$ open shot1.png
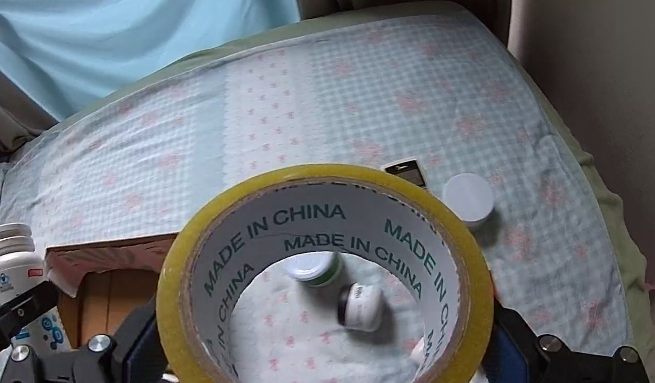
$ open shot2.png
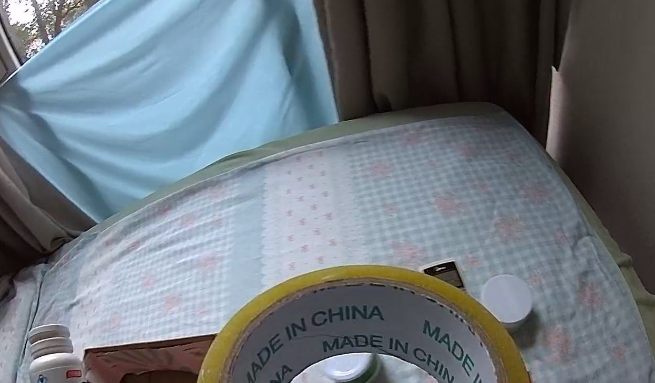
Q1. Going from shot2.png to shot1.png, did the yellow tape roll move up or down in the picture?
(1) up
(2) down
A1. 1

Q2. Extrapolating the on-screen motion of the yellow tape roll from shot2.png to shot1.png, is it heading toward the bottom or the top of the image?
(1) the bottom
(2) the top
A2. 2

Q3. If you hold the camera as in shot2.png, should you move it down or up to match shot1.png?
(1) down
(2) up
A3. 1

